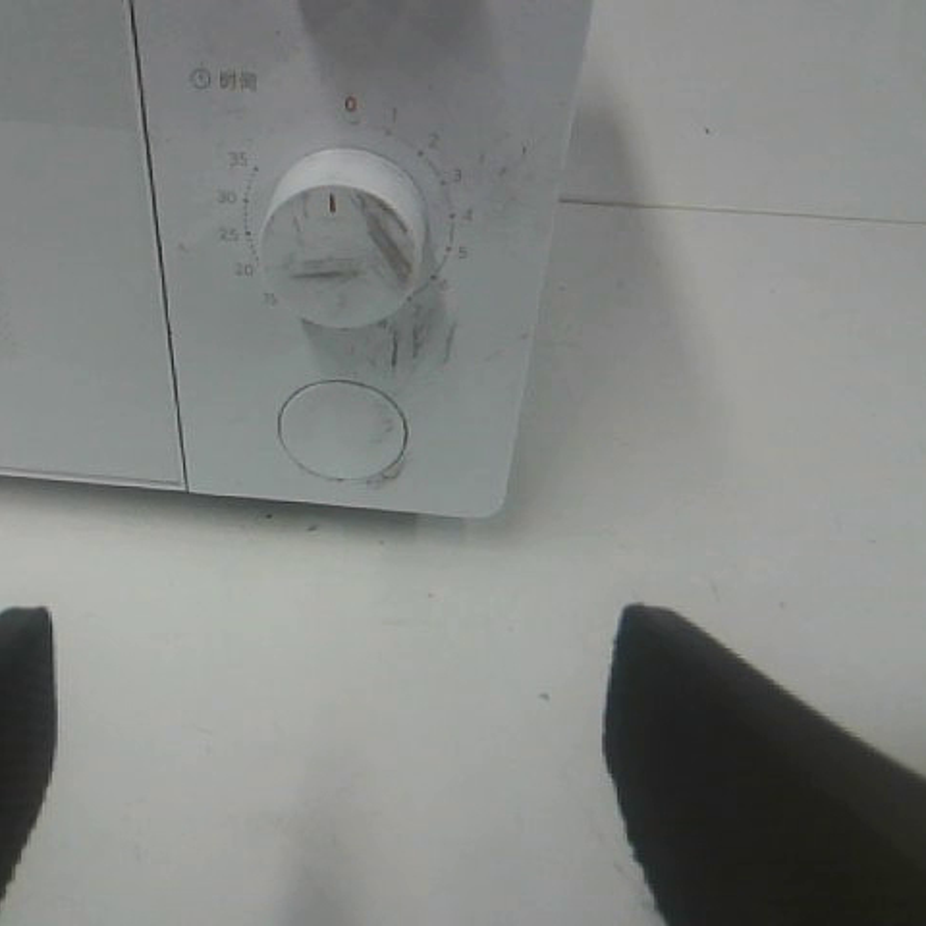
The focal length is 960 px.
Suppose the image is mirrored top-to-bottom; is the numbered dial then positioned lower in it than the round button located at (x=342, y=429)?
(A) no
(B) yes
B
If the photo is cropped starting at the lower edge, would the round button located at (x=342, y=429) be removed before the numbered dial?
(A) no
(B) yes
B
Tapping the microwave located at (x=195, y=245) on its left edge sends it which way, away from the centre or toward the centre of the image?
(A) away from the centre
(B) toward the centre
B
